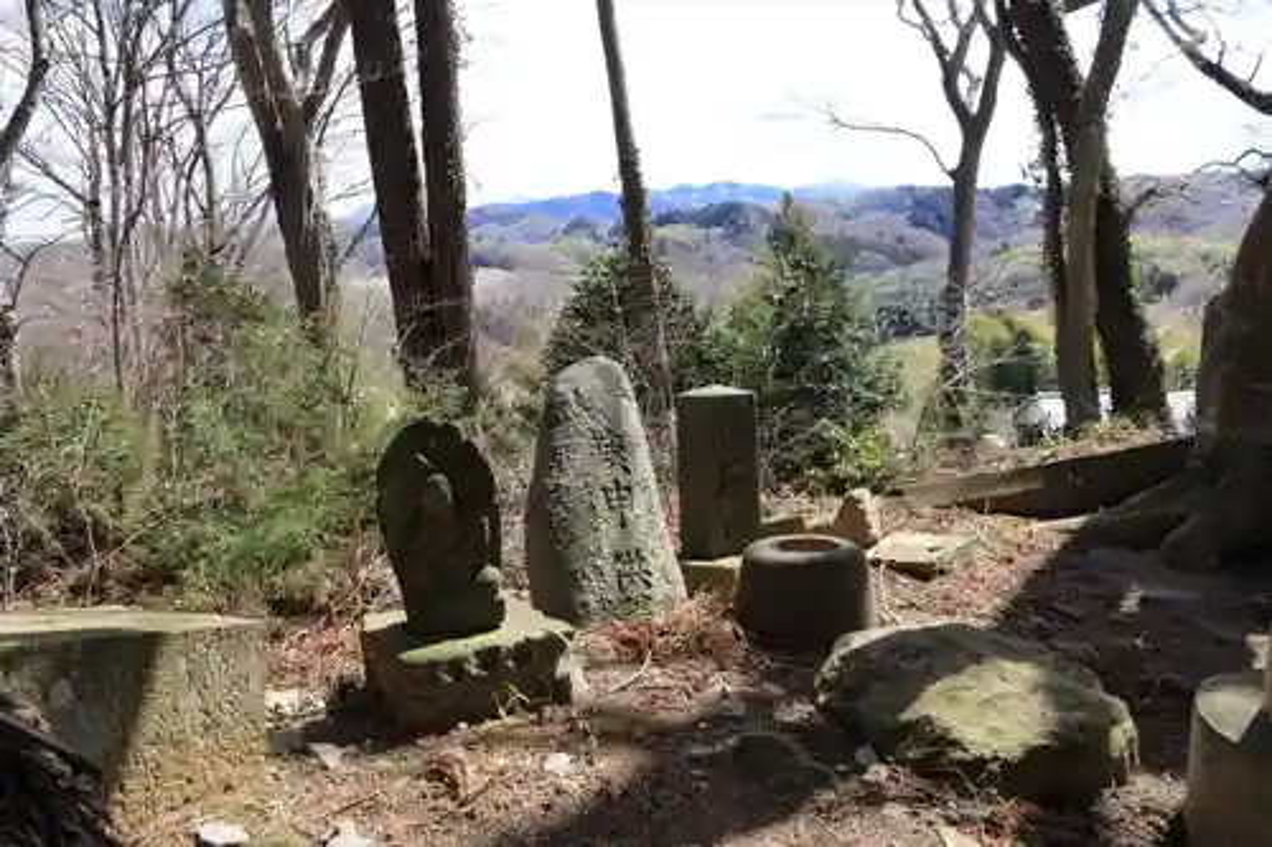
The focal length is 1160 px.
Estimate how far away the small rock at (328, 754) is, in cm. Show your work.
Edge pixels: (307, 749), (344, 749)
True size: about 11.3 cm
Size in the image = 344 - 307 = 37 px
Distance = focal length * true size / size in the image = 1160 * 11.3 / 37 = 354.3 cm
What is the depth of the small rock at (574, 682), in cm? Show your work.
Edge pixels: (574, 653), (574, 704)
True size: about 16.9 cm
Size in the image = 704 - 653 = 51 px
Distance = focal length * true size / size in the image = 1160 * 16.9 / 51 = 384.4 cm
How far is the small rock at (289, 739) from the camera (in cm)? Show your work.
Edge pixels: (267, 742), (306, 742)
True size: about 12.1 cm
Size in the image = 306 - 267 = 39 px
Distance = focal length * true size / size in the image = 1160 * 12.1 / 39 = 359.9 cm
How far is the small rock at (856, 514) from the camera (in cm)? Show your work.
Edge pixels: (864, 487), (864, 548)
True size: about 31.1 cm
Size in the image = 548 - 487 = 61 px
Distance = focal length * true size / size in the image = 1160 * 31.1 / 61 = 591.4 cm
